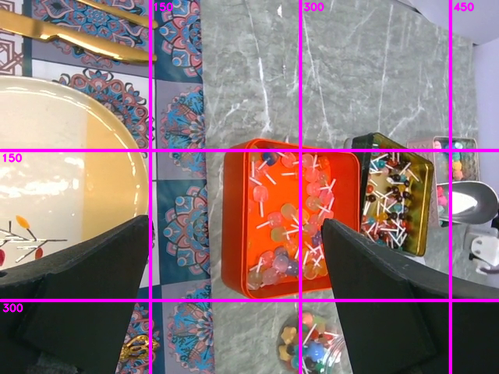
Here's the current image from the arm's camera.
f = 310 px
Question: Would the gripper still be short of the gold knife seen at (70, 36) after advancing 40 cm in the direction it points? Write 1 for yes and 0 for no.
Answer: 0

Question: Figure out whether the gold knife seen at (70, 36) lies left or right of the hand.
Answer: left

